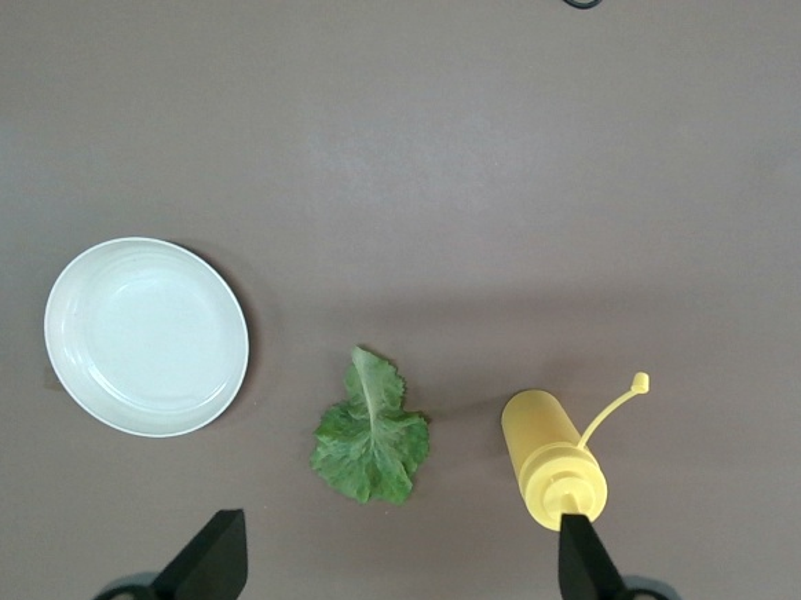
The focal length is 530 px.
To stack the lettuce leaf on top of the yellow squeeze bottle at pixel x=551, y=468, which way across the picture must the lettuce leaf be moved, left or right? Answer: Right.
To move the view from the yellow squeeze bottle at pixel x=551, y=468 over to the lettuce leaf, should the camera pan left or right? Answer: Left.
